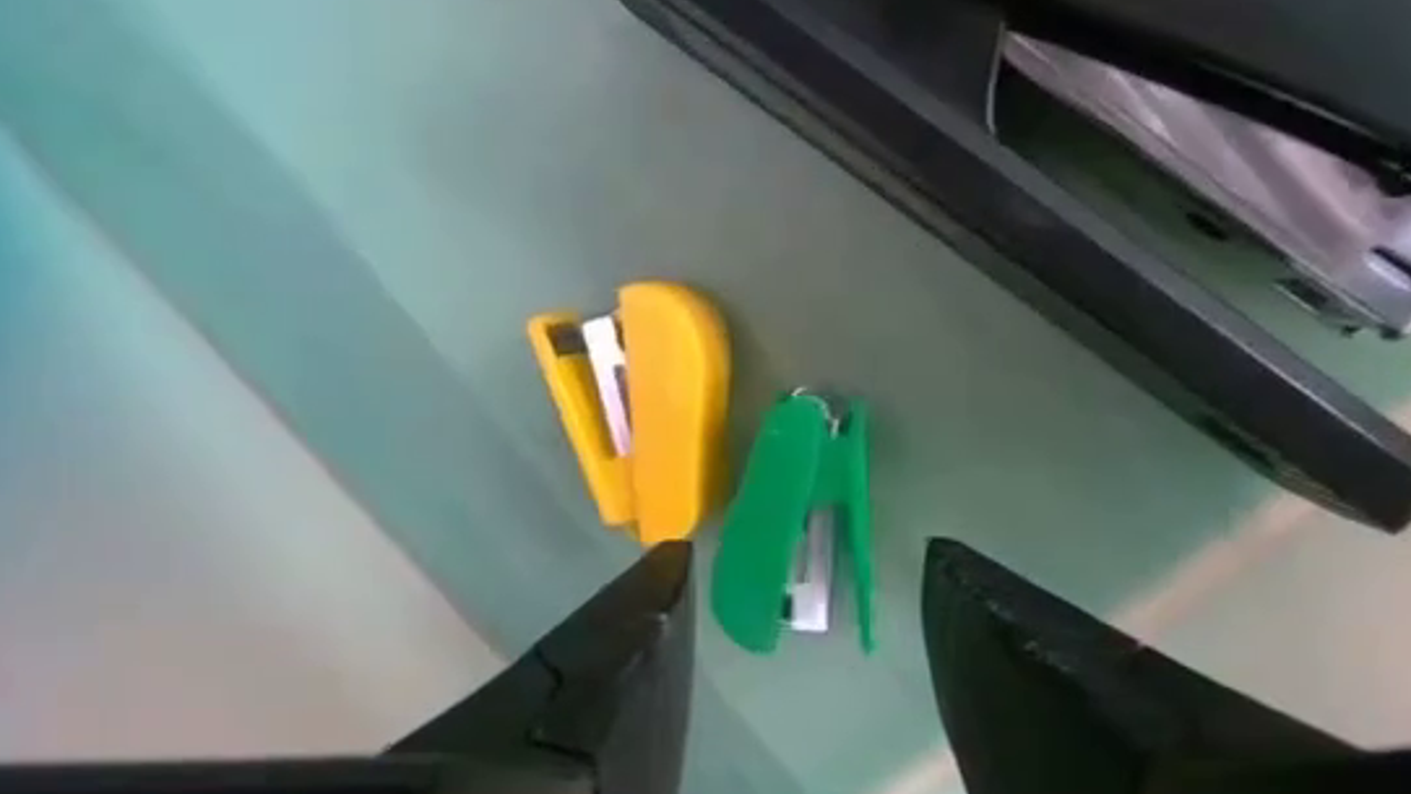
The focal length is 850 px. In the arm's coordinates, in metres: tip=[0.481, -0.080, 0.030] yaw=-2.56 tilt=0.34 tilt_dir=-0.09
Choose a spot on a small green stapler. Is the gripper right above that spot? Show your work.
Small green stapler: pixel (795, 555)
Spot straight below the gripper: (837, 535)
Error right in the picture ≈ -0.006 m
Error up in the picture ≈ -0.003 m
Picture right, in the arm's axes = (cos(yaw), sin(yaw)) = (cos(-2.56), sin(-2.56)) = (-0.836, -0.549)
Picture up, in the arm's axes = (-sin(yaw), cos(yaw)) = (0.549, -0.836)
Move = error right × picture right + error up × picture up = -0.006 × (-0.836, -0.549) + (-0.003) × (0.549, -0.836) = (0.003, 0.006) m
Target = tip + move = (0.481, -0.080) + (0.003, 0.006) = (0.484, -0.074) m
Length of the move = √(0.003² + 0.006²) = 0.007 m
Lined up (within 0.02 m)? 0.007 < 0.02, so yes
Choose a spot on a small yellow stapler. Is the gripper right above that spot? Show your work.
Small yellow stapler: pixel (641, 441)
Spot straight below the gripper: (837, 535)
Error right in the picture ≈ -0.028 m
Error up in the picture ≈ 0.014 m
Picture right, in the arm's axes = (cos(yaw), sin(yaw)) = (cos(-2.56), sin(-2.56)) = (-0.836, -0.549)
Picture up, in the arm's axes = (-sin(yaw), cos(yaw)) = (0.549, -0.836)
Move = error right × picture right + error up × picture up = -0.028 × (-0.836, -0.549) + 0.014 × (0.549, -0.836) = (0.031, 0.004) m
Target = tip + move = (0.481, -0.080) + (0.031, 0.004) = (0.512, -0.076) m
Length of the move = √(0.031² + 0.004²) = 0.031 m
Lined up (within 0.02 m)? 0.031 ≥ 0.02, so no
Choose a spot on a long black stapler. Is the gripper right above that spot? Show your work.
Long black stapler: pixel (1141, 272)
Spot straight below the gripper: (837, 535)
Error right in the picture ≈ 0.037 m
Error up in the picture ≈ 0.038 m
Picture right, in the arm's axes = (cos(yaw), sin(yaw)) = (cos(-2.56), sin(-2.56)) = (-0.836, -0.549)
Picture up, in the arm's axes = (-sin(yaw), cos(yaw)) = (0.549, -0.836)
Move = error right × picture right + error up × picture up = 0.037 × (-0.836, -0.549) + 0.038 × (0.549, -0.836) = (-0.010, -0.052) m
Target = tip + move = (0.481, -0.080) + (-0.010, -0.052) = (0.471, -0.132) m
Length of the move = √((-0.010)² + (-0.052)²) = 0.053 m
Lined up (within 0.02 m)? 0.053 ≥ 0.02, so no
